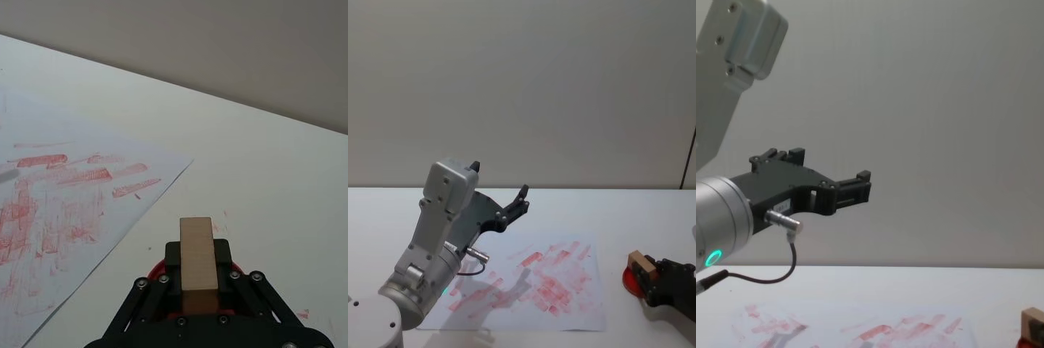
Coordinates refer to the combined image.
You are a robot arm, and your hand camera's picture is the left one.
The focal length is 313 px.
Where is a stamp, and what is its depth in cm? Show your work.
Position in the image: (196, 257)
Opposite edges: (181, 266), (215, 264)
Size in pixels = √((215 − 181)² + (266 − 264)²) = 34 px
Physical size ≈ 1.7 cm
Depth = focal length × physical size ÷ size in pixels = 313 × 1.7 ÷ 34 = 15.7 cm
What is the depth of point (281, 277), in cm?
19.6
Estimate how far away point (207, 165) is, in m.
0.275
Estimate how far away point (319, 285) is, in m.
0.193
